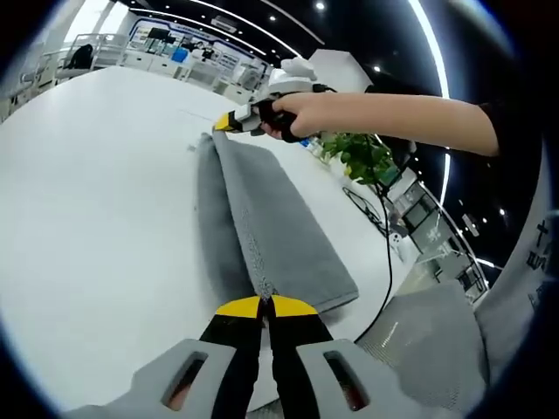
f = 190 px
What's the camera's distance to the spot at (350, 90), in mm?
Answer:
about 2939 mm
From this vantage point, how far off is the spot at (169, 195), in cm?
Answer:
about 18.7 cm
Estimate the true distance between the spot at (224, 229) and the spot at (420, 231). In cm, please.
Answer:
about 678.6 cm
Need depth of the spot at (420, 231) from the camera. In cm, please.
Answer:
about 474.9 cm
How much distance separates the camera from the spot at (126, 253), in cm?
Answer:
about 11.2 cm
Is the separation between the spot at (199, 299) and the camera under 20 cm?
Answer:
yep
